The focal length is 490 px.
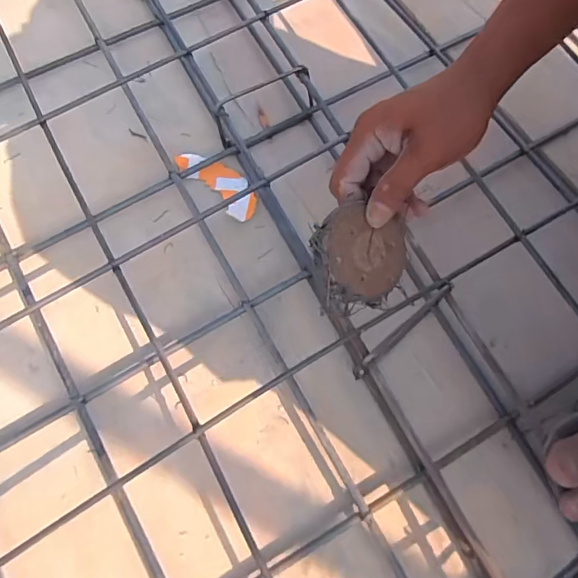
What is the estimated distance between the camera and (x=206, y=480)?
18.78 inches

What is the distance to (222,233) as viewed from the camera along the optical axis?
1.731 ft

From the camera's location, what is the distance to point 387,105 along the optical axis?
32.5 centimetres

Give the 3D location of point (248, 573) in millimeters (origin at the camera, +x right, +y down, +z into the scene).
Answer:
(-35, 244, 454)

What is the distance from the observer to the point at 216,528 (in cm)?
46.6

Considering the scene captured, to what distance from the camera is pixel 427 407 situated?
0.489 metres

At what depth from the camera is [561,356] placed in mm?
501

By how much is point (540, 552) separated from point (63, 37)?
2.582ft

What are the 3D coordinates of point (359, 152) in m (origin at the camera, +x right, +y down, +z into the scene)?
(0.050, -0.097, 0.333)

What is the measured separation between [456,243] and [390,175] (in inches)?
10.15

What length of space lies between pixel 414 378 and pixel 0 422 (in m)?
0.402

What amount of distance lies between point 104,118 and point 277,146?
0.213 metres

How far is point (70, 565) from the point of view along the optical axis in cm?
46.2

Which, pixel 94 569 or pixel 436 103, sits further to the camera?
pixel 94 569

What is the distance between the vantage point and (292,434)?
1.604 feet

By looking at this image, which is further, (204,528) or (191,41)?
(191,41)

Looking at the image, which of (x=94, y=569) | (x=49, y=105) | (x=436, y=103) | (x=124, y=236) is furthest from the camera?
(x=49, y=105)

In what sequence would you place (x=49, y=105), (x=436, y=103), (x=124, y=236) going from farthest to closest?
(x=49, y=105) → (x=124, y=236) → (x=436, y=103)

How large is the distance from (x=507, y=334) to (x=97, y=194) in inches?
18.65

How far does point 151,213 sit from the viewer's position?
53.6 centimetres

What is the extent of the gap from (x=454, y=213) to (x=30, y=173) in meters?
0.485

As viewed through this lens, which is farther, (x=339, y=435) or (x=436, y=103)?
(x=339, y=435)

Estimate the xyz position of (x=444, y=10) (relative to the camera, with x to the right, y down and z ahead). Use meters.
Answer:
(0.215, -0.386, 0.629)
